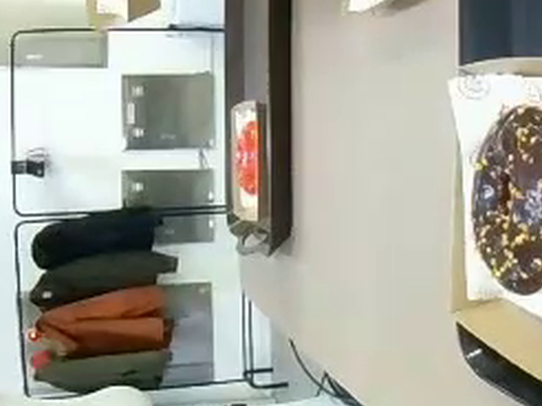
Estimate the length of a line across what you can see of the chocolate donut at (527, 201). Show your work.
Physical span ≈ 8.9 cm
Edges: (530, 107), (530, 292)
Span in the image = 292 − 107 = 185 px
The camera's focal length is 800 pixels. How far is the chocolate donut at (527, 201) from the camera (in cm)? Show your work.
Distance = focal length × physical span / span in the image = 800 × 8.9 / 185 = 38.5 cm
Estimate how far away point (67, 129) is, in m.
3.927
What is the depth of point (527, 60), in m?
0.360
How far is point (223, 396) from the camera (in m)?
4.504
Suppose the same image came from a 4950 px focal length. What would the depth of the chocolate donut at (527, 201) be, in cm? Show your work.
Distance = focal length × physical span / span in the image = 4950 × 8.9 / 185 = 238.1 cm
